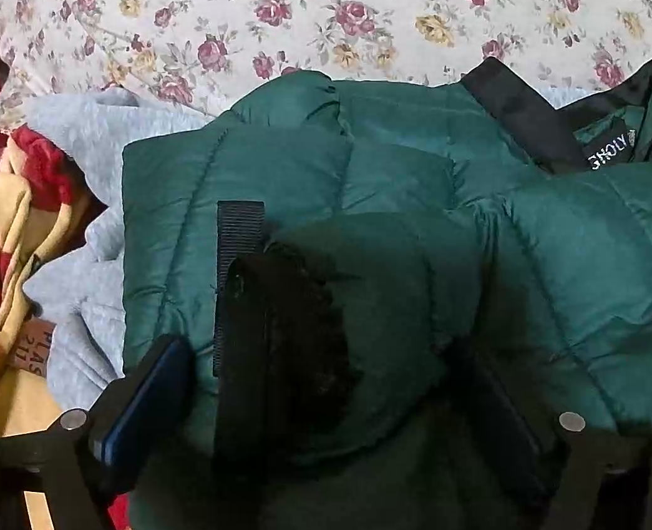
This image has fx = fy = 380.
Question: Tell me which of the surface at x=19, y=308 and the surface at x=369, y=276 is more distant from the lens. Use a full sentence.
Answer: Comparing how far the surface at x=19, y=308 and the surface at x=369, y=276 are from the camera, the farther is the surface at x=19, y=308.

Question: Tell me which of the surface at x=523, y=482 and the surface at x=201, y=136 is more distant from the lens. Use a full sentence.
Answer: Comparing how far the surface at x=523, y=482 and the surface at x=201, y=136 are from the camera, the farther is the surface at x=201, y=136.

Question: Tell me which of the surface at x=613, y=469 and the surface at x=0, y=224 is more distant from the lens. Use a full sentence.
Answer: Comparing how far the surface at x=613, y=469 and the surface at x=0, y=224 are from the camera, the farther is the surface at x=0, y=224.

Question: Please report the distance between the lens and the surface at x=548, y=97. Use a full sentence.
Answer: From the viewpoint of this photo, the surface at x=548, y=97 is 21.0cm away.

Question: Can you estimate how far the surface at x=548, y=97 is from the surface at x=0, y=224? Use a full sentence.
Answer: The Euclidean distance from the surface at x=0, y=224 to the surface at x=548, y=97 measures 38.4cm.

